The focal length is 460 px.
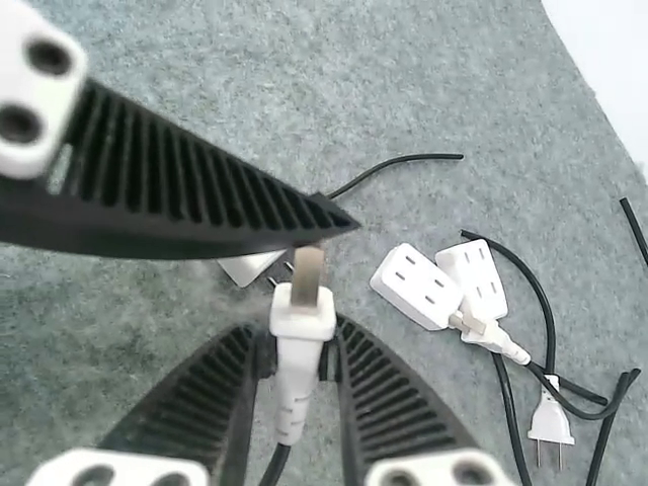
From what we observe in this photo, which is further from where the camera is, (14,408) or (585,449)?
(585,449)

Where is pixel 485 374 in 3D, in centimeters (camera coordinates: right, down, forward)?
(9.1, 7.9, 27.9)

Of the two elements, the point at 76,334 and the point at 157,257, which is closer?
the point at 157,257

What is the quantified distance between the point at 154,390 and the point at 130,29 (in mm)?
243

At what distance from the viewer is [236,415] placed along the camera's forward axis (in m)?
0.088

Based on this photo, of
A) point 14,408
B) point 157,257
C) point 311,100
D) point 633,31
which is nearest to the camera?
point 157,257

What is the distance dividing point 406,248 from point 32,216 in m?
0.219

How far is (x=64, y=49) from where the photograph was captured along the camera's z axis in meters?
0.058

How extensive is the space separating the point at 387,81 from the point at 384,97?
0.014 metres

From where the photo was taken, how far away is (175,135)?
7.2 cm

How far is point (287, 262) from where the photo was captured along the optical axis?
0.253 m

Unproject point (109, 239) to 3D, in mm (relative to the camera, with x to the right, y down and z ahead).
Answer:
(-31, -1, 63)

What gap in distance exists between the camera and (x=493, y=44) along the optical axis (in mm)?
375

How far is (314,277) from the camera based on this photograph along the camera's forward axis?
104mm

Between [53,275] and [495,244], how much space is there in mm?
257

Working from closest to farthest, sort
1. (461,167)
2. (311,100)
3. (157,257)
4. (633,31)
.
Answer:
1. (157,257)
2. (311,100)
3. (461,167)
4. (633,31)

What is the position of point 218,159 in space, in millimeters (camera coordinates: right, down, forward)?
(-19, -14, 76)

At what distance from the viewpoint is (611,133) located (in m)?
0.398

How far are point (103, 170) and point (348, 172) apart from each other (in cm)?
23.0

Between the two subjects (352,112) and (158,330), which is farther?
(352,112)

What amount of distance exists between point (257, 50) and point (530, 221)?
22.1 centimetres

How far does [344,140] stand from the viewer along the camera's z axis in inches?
11.55

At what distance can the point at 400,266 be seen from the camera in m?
0.256
